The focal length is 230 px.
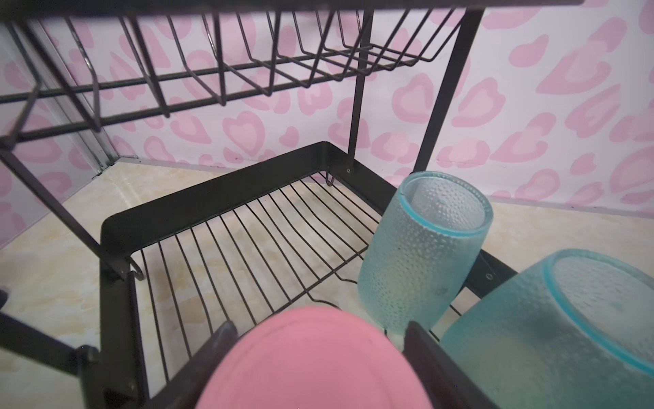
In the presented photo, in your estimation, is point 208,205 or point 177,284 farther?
point 208,205

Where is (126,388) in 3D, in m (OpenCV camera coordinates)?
(-0.118, 0.106, 0.140)

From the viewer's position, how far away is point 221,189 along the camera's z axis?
0.28m

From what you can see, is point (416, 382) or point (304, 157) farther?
point (304, 157)

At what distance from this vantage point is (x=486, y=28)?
268 mm

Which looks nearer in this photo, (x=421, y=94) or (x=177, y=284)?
(x=177, y=284)

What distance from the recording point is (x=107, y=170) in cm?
39.6

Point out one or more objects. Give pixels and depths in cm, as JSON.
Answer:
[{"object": "pink cup", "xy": [315, 361], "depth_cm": 6.1}]

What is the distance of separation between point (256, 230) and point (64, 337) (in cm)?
19.6

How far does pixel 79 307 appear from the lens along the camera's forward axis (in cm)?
23.4

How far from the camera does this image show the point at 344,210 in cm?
31.9

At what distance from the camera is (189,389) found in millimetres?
63

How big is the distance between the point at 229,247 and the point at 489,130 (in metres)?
0.39

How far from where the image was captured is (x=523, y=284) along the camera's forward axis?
0.401ft

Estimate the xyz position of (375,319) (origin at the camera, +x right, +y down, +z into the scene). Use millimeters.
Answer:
(52, 97, 205)

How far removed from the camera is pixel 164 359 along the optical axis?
0.18m

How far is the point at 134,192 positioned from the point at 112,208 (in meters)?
0.04
